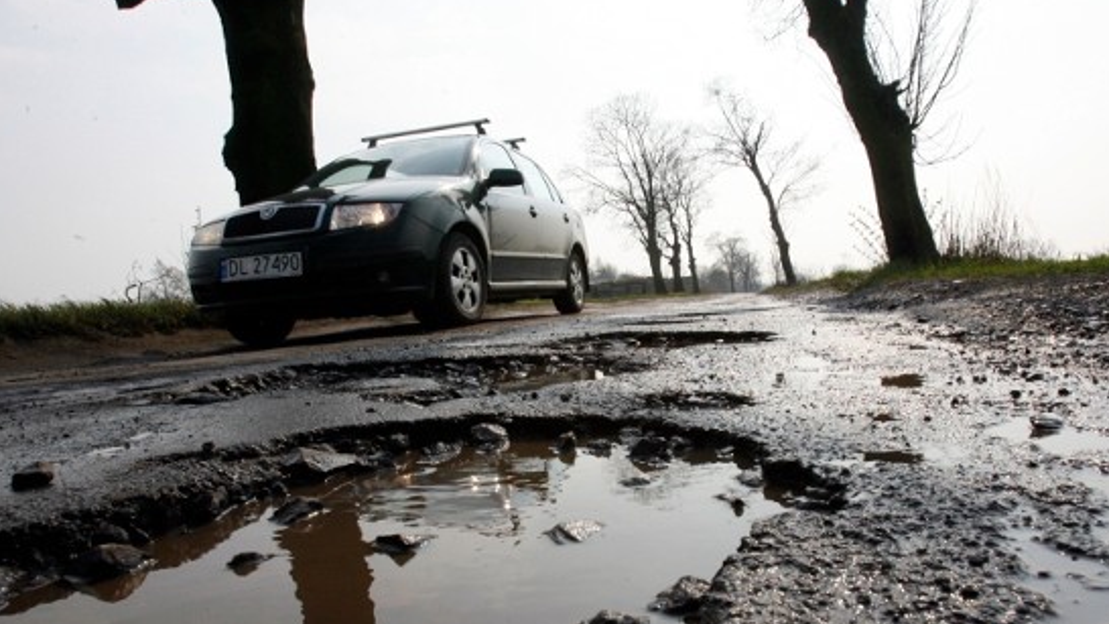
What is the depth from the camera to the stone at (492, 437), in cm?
249.2
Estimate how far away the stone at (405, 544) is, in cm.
157.1
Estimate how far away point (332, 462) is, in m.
2.19
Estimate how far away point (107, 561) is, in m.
1.60
